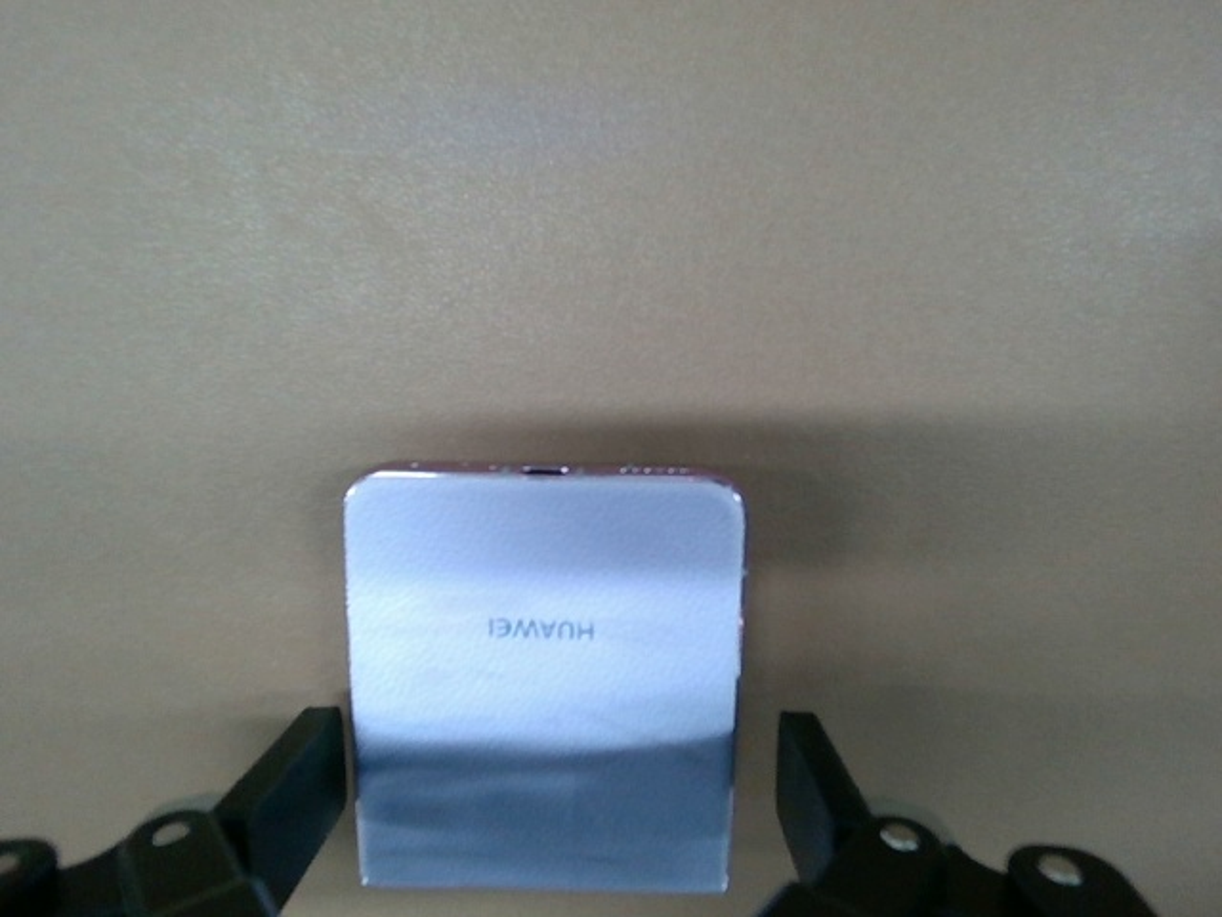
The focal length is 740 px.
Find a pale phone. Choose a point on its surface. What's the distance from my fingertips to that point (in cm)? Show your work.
Where the fingertips would meet: pixel (567, 730), depth ≈ 16.4 cm
Pale phone: pixel (547, 671), depth ≈ 12.9 cm
Ahead = object depth − fingertip depth = 12.9 − 16.4 = -3.5 cm
Right of the fingertips ≈ -0.1 cm
Down from the fingertips ≈ -2.3 cm
Total distance = √(ahead² + right² + down²) = √((-3.5)² + (-0.1)² + (-2.3)²) = 4.2 cm
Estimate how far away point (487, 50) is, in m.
0.137
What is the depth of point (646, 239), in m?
0.144
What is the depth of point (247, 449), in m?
0.146
